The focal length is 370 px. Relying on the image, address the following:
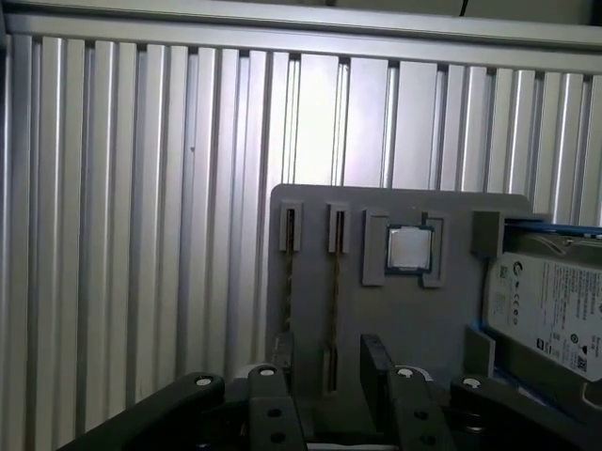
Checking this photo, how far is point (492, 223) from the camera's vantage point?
0.26m

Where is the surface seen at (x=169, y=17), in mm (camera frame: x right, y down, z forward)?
(-102, -164, 284)

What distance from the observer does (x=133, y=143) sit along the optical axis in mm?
289

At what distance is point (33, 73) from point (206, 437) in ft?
1.03

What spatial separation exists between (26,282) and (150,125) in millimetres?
159

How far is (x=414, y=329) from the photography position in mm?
295

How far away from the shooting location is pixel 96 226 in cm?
29.2

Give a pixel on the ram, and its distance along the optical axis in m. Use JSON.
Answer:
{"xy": [333, 302], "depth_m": 0.291}

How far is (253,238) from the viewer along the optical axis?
29.6 cm

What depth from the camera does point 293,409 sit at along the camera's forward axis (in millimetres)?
89

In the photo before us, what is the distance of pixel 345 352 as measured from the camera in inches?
11.59

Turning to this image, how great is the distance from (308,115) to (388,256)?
12.7 centimetres

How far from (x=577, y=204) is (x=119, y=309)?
382 mm

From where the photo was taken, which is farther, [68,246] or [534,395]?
[68,246]

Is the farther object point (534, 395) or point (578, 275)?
point (534, 395)

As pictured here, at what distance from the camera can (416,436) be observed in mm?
79

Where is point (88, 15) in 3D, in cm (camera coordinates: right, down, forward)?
(-16.4, -16.5, 28.2)
